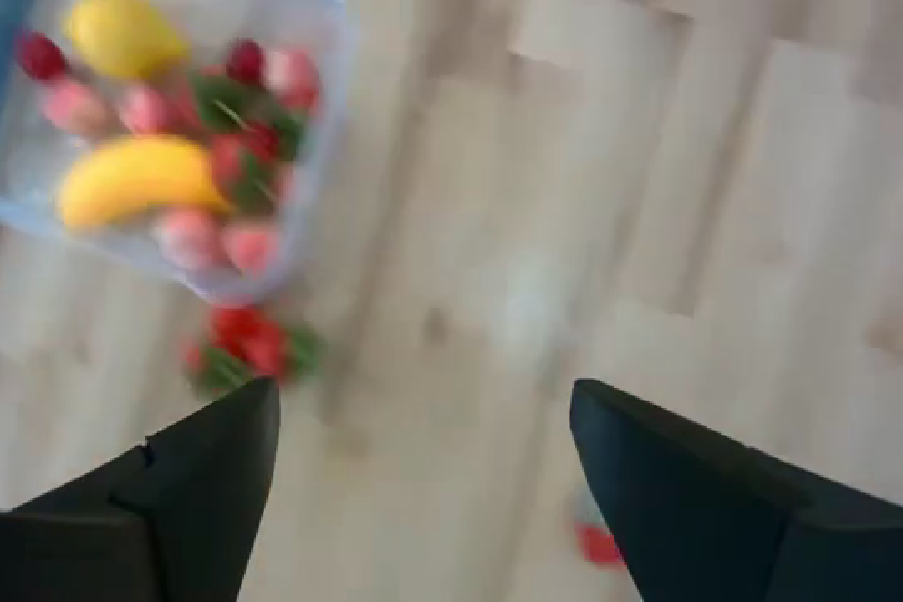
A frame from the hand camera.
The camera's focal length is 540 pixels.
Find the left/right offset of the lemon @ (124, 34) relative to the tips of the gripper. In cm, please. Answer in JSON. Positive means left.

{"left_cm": 13.5}

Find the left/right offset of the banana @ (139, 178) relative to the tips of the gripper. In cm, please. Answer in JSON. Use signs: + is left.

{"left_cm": 12.9}

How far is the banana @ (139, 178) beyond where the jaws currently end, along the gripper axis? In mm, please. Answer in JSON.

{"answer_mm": 176}

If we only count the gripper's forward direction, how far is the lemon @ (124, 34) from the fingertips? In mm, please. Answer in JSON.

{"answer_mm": 197}

